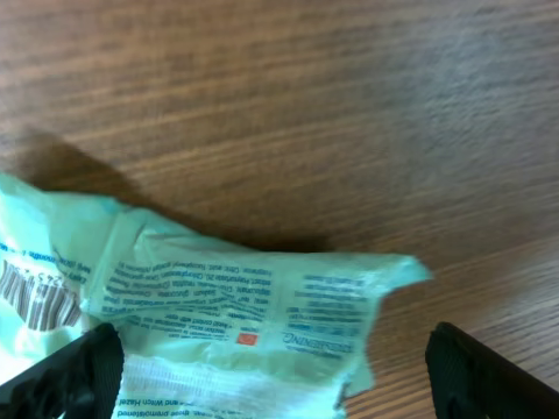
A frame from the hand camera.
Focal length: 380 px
How far away from the viewer does pixel (240,211) sit? A rough figure will do.
=> 12 cm
Report the depth difference of pixel (261,283) with respect to pixel (42,380). A rough figure will do.
=> 4 cm
Need to know the nearer one: pixel (503,172) or pixel (20,283).
=> pixel (20,283)
What's the distance between pixel (390,341) and pixel (503,172)? A rough figure will do.
=> 8 cm
What's the camera depth reading for pixel (390,341)? A rough figure will do.
=> 15 cm
More than 5.2 cm between the camera and pixel (397,179)?
=> yes
